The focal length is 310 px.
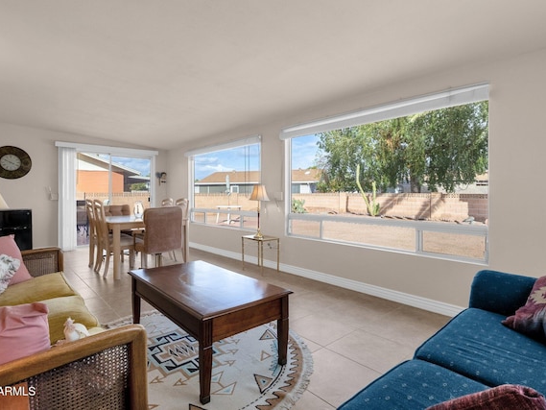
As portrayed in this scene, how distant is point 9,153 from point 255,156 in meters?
4.59

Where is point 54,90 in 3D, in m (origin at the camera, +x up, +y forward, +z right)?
(1.43, 3.90, -2.74)

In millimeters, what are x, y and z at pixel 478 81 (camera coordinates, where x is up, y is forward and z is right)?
(1069, 2686, 1775)

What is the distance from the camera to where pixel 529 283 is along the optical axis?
1.75m

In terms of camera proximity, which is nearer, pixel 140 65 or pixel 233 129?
pixel 140 65

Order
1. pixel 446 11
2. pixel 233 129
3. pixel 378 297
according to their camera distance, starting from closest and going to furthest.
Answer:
pixel 446 11 → pixel 378 297 → pixel 233 129

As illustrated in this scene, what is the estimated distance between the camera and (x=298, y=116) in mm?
4249

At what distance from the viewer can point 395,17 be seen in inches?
81.9

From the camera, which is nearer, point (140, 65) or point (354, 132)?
point (140, 65)

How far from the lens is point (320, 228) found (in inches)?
163

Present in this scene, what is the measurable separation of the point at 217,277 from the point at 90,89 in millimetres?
3000

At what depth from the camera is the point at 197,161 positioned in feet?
21.7

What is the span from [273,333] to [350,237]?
1.72 meters

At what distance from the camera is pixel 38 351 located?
98 cm

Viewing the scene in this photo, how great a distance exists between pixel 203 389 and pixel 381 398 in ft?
3.28

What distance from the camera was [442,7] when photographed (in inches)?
76.2

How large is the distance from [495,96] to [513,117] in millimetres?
237

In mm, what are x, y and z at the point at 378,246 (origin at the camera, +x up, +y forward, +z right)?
(-466, 3507, 1192)

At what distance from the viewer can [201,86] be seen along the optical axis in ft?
11.7

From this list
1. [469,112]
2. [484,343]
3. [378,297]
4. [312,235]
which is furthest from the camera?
[312,235]

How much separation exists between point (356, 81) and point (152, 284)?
2.66 meters

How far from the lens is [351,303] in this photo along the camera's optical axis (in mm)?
3164

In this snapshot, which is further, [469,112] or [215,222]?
[215,222]
